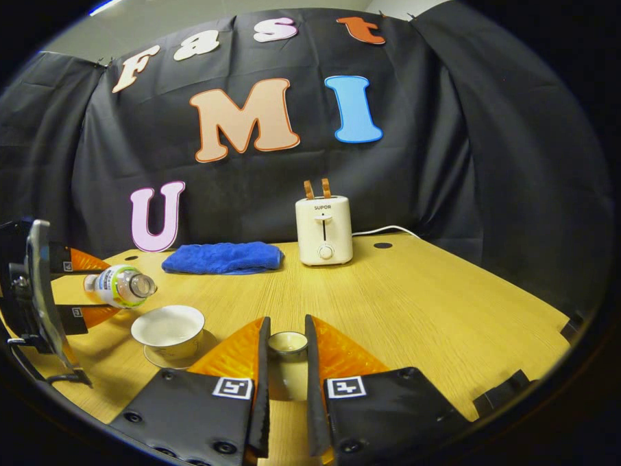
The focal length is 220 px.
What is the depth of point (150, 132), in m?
0.750
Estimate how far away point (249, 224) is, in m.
0.826
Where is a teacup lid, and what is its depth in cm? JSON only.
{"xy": [287, 344], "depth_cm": 11.1}
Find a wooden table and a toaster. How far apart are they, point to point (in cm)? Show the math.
Wooden table: at (431, 301), depth ≈ 27.0 cm
Toaster: at (324, 230), depth ≈ 49.8 cm
Gap across the image ≈ 18.4 cm
Depth gap = 49.8 − 27.0 = 22.8 cm
Total distance = √(gap across the image² + depth gap²) = √(18.4² + 22.8²) = 29.3 cm
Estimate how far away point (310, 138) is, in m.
0.721
